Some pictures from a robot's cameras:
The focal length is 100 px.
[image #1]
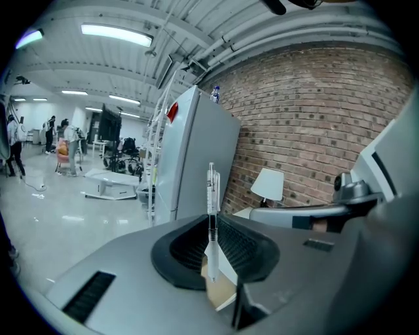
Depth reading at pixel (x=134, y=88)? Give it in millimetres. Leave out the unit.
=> 2222
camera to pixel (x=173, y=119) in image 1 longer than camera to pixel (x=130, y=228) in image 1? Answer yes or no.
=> no
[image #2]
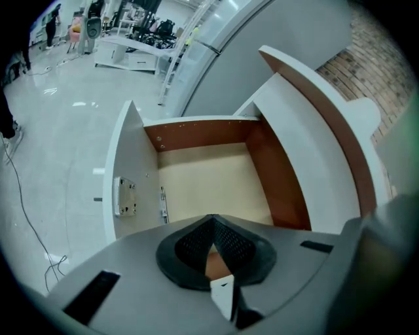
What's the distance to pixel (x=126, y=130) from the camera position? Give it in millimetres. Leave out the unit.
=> 103
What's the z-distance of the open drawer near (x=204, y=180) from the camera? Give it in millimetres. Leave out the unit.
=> 236
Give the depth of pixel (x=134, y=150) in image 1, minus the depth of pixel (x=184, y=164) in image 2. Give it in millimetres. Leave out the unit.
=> 3680
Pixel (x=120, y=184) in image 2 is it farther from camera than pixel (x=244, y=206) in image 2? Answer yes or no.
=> no
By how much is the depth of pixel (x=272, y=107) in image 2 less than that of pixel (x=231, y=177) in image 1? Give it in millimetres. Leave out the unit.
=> 850
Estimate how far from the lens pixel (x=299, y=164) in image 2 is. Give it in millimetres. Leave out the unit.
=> 117
